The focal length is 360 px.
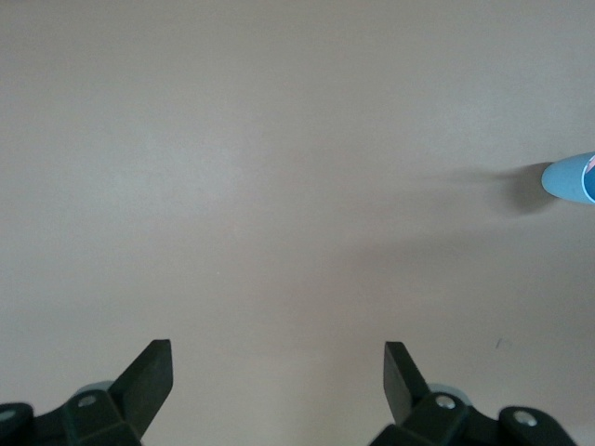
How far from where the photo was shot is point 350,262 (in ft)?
1.988

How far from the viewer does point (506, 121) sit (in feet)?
1.886

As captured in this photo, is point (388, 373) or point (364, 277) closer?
point (388, 373)

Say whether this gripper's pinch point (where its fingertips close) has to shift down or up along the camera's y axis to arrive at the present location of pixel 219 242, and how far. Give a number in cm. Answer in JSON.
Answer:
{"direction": "up", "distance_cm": 3.5}

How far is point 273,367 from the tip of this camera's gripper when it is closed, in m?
0.502

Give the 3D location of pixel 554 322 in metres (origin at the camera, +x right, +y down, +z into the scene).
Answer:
(0.436, 0.165, 0.613)

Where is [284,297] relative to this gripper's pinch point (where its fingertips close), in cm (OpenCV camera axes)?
(-1.6, 5.8, 45.0)

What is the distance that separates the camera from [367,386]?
0.632 m

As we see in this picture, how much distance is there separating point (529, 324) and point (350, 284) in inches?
12.45

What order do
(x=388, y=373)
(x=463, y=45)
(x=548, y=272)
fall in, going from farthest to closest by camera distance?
(x=548, y=272) > (x=463, y=45) > (x=388, y=373)

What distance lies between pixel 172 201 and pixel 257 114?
19.9cm

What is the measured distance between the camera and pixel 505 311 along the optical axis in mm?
612

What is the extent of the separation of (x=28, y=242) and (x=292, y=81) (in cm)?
52.1

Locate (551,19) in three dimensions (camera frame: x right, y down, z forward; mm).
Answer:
(391, -322, 556)

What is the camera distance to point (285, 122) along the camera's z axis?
1.903ft

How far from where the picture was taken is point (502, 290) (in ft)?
1.994

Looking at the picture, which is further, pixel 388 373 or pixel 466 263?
pixel 466 263

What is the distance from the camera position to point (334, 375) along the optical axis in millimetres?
630

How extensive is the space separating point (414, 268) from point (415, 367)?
50.2cm

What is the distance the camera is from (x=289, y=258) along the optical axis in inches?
23.88

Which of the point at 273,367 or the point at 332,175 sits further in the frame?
the point at 273,367

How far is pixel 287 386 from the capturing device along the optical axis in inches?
24.94

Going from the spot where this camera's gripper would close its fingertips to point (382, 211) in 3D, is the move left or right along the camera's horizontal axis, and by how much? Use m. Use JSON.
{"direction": "right", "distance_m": 0.146}

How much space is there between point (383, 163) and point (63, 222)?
1.784 ft

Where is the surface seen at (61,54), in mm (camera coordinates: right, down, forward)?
(-382, -277, 572)

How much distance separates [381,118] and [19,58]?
589 millimetres

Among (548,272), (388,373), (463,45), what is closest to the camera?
(388,373)
